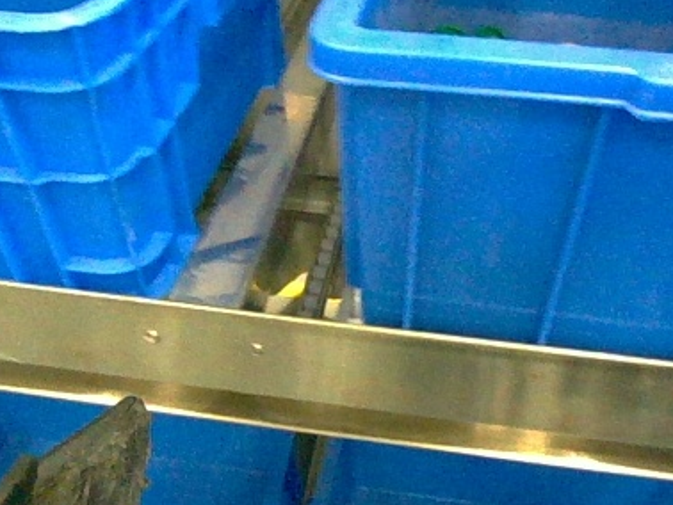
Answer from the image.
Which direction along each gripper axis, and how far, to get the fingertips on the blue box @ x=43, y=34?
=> left: 140 mm; up: 12 mm; forward: 213 mm
